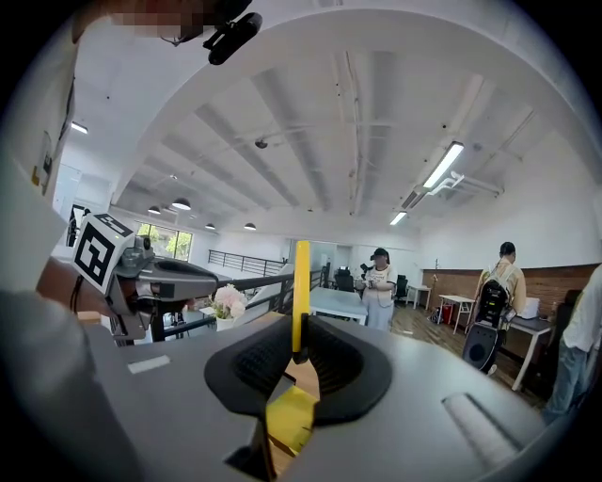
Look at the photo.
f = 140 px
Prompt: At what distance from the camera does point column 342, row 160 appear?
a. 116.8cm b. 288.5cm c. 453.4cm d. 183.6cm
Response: b

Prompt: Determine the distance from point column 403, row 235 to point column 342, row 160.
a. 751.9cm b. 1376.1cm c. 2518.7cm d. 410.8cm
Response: d

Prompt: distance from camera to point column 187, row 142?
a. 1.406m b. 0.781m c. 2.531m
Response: c

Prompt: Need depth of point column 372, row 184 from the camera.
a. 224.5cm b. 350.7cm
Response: b

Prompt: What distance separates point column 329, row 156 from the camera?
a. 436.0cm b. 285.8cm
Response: b

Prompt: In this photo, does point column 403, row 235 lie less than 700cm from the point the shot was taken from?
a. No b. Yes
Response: b

